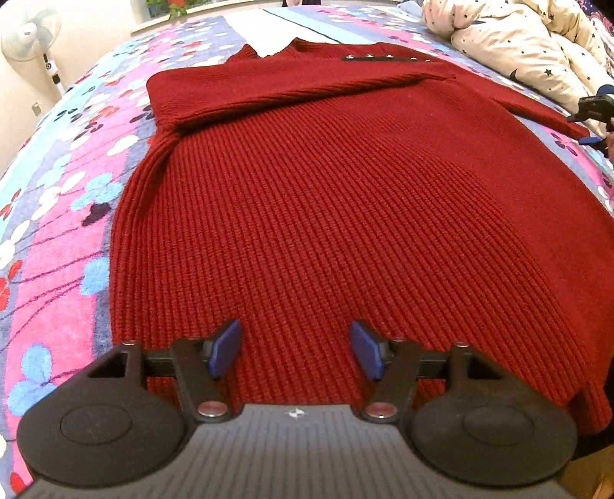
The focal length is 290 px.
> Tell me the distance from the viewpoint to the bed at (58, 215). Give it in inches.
8.9
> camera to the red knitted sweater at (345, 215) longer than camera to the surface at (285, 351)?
yep
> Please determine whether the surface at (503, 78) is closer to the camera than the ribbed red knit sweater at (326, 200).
nope
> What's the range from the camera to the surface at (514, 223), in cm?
17.1
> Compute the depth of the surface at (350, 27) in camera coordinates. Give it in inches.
27.2
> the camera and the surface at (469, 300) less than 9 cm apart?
nope
